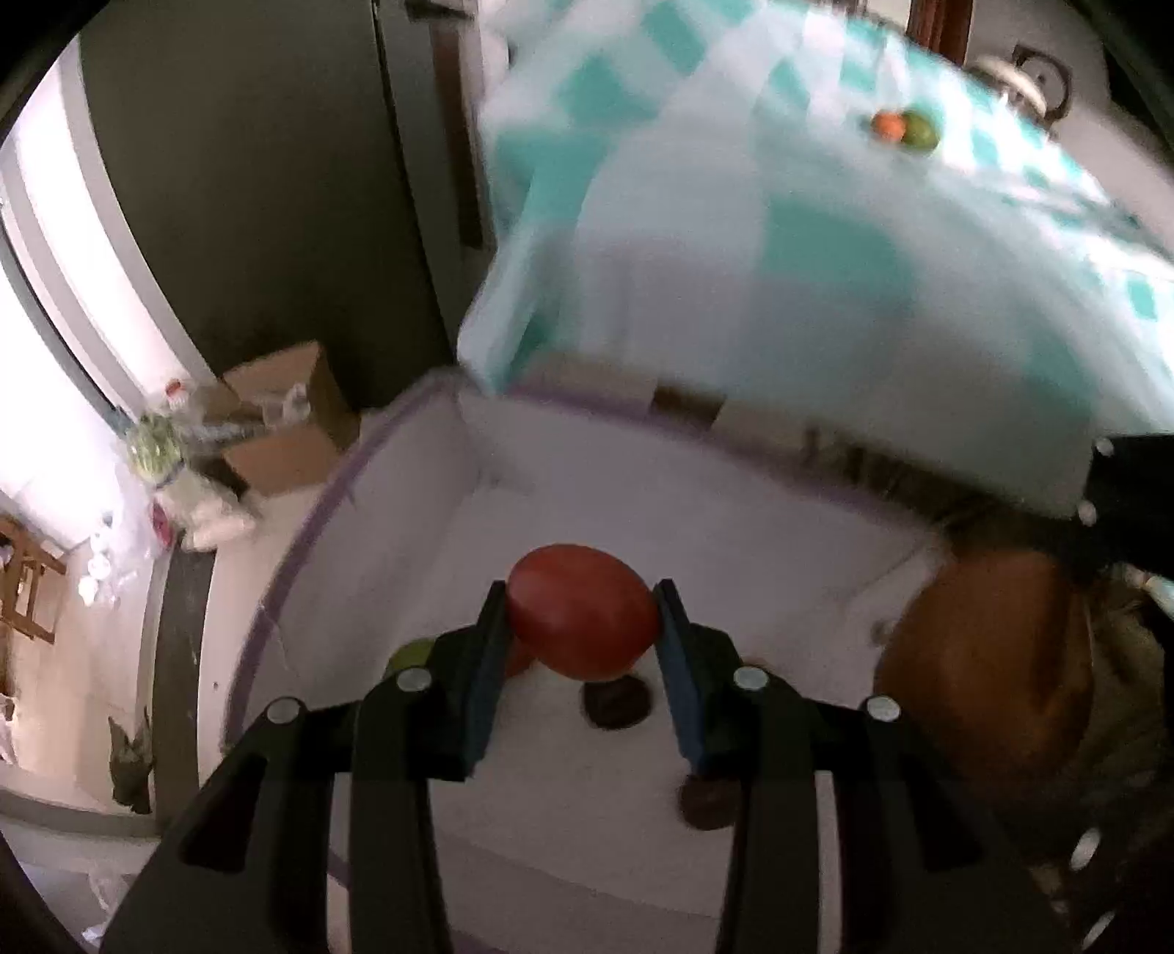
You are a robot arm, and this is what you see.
**How wide is the red fruit near x=580, y=607, for grasping purposes?**
1.6 in.

